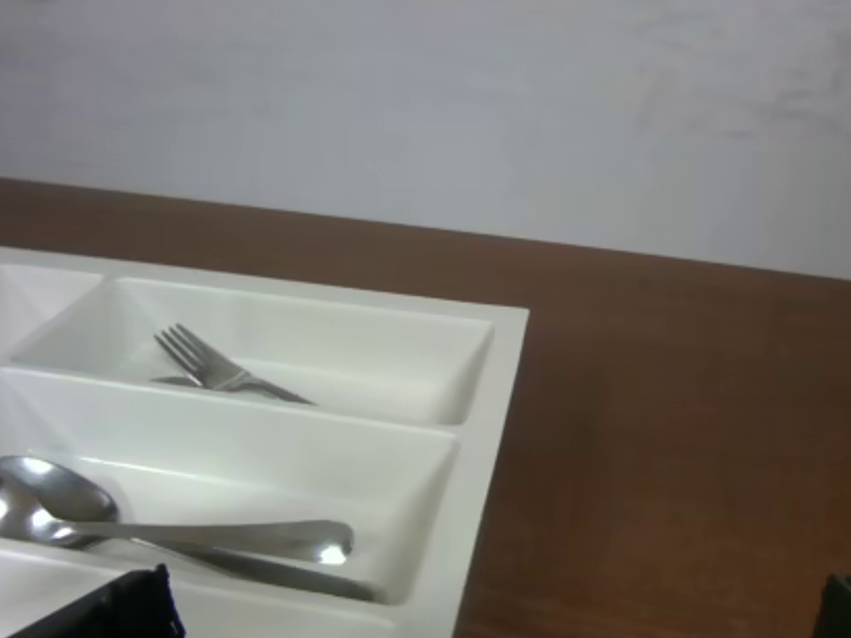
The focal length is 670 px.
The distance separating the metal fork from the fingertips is 15 in.
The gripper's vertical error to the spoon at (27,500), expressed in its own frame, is 4 in down.
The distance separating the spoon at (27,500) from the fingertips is 12 in.
